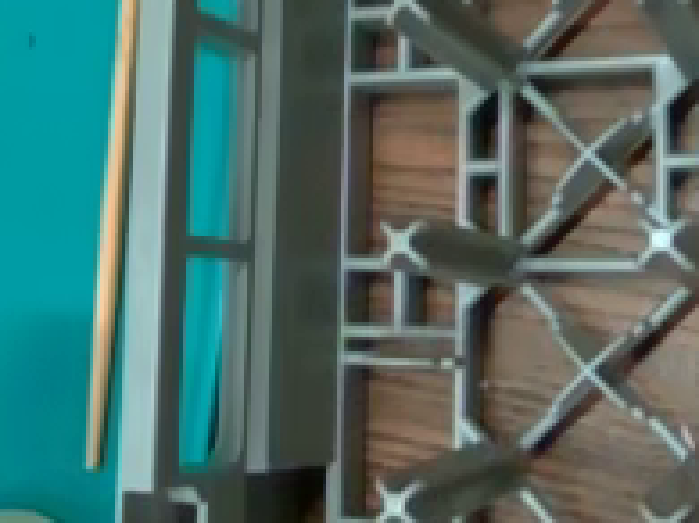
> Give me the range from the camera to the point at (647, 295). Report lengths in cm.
About 30.1cm.
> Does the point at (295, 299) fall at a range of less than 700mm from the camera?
Yes
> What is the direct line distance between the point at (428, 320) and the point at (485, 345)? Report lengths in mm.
Best guess: 19mm.
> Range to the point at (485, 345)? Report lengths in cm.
It's about 32.0cm away.
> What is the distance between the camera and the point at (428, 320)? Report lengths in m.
It's roughly 0.331m from the lens.
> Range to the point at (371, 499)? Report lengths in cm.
Approximately 33.3cm.
